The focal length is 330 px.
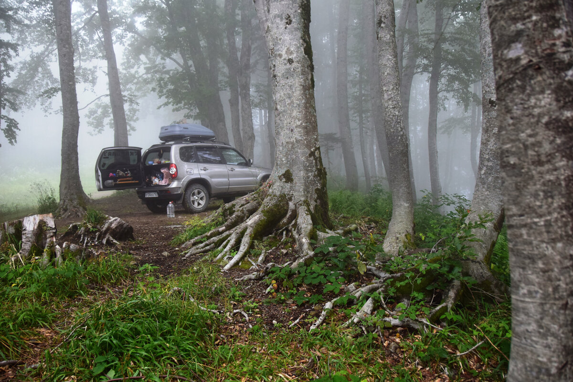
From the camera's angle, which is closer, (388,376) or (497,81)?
(497,81)

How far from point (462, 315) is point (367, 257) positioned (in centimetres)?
114

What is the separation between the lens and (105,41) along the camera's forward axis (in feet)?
59.8

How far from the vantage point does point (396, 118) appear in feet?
18.3

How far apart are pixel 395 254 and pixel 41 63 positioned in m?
29.2

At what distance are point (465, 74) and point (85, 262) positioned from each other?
1786 cm

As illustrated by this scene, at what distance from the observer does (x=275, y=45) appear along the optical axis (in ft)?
19.3

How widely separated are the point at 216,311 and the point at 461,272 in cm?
250

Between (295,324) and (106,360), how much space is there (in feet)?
5.20

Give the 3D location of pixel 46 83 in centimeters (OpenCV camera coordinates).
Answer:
(-1779, -797, 2444)

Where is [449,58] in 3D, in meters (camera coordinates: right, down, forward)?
(7.86, -6.41, 15.98)

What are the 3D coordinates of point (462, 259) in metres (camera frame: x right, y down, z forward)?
(1.82, 0.71, 3.41)

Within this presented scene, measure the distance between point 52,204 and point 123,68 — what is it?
82.1ft

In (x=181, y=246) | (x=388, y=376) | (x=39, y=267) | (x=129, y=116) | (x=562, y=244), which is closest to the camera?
(x=562, y=244)

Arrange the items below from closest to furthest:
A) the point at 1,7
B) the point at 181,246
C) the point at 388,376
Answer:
the point at 388,376 → the point at 181,246 → the point at 1,7

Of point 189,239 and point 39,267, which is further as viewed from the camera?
point 189,239

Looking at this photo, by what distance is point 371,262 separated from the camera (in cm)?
387

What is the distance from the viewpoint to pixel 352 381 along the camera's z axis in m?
2.15

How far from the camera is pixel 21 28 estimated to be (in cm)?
2216

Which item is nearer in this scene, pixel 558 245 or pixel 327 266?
pixel 558 245

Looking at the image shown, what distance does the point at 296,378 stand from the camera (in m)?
2.43

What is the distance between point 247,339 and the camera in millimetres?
2914

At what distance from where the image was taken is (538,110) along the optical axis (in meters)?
1.43
